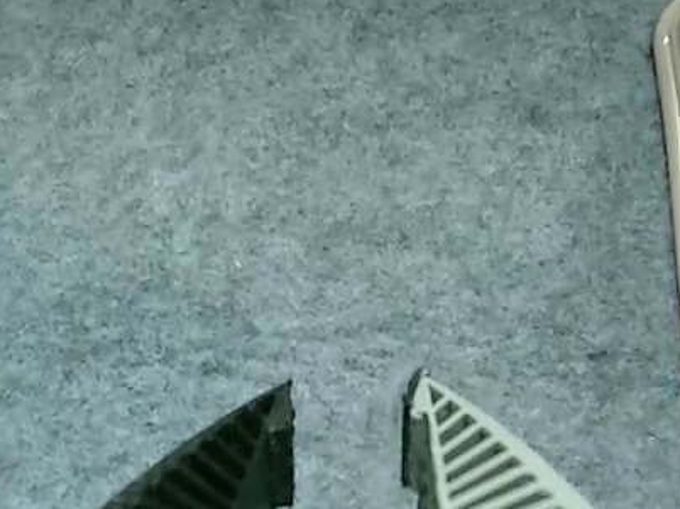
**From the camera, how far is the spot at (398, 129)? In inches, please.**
about 7.9 in

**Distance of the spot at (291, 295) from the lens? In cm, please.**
about 18.8 cm

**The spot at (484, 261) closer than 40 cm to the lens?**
yes

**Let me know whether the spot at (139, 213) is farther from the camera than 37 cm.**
no

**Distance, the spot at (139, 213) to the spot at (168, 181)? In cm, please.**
about 1.1 cm

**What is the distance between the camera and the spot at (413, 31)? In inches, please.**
about 8.2 in

